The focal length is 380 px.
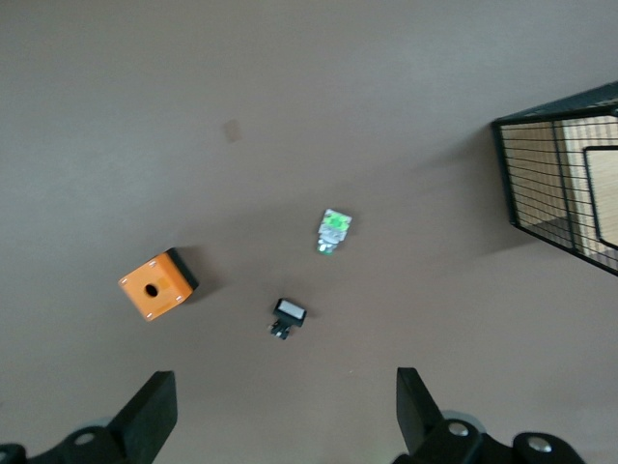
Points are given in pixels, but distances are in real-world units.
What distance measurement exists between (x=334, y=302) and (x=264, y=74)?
0.36 meters

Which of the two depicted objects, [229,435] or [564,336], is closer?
[564,336]

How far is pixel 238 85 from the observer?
1.743ft

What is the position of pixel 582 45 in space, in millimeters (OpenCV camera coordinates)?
(356, -250, 488)

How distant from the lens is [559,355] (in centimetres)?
60.2

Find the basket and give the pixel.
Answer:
[550, 184]

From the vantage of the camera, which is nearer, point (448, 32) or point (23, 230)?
point (448, 32)

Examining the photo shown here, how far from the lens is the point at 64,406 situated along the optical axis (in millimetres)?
698

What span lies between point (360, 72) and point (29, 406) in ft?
2.74

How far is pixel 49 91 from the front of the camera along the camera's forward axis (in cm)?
55.1

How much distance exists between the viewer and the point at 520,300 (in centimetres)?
58.3

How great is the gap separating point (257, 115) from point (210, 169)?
0.11 m

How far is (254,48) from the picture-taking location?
51.7 cm

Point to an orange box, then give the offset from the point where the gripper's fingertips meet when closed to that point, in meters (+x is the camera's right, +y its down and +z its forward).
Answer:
(155,284), offset (-0.219, 0.009, 0.385)

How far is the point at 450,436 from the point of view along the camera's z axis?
101 millimetres

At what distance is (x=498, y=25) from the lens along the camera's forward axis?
48.9cm

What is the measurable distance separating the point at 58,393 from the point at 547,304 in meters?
0.87

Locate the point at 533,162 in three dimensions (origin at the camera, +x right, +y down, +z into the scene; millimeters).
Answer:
(276, -91, 462)

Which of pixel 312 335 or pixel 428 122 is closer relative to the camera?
pixel 428 122
